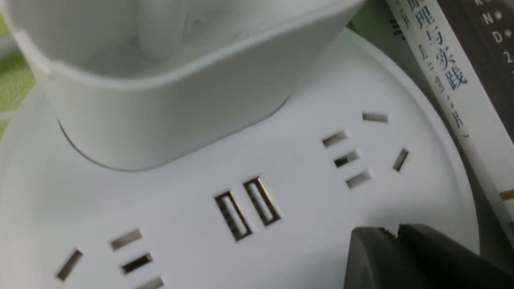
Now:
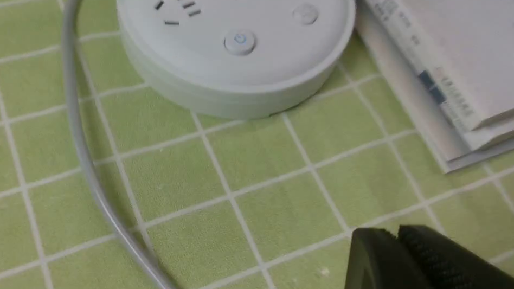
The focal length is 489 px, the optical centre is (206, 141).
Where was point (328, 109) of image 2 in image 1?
out of view
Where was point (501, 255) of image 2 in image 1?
out of view
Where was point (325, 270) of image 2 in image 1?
out of view
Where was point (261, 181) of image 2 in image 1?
out of view
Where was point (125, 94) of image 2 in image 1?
out of view
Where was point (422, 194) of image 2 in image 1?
out of view
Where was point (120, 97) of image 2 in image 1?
out of view
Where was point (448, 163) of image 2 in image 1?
out of view
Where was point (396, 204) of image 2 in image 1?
out of view
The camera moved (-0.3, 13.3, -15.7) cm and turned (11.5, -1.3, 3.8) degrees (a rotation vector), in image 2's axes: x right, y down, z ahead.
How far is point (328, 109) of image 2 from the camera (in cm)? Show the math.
Match in image 1: out of view, so can't triangulate
Depth ≈ 28.7 cm
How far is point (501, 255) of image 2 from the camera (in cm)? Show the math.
Match in image 1: out of view, so can't triangulate
Depth ≈ 25.4 cm
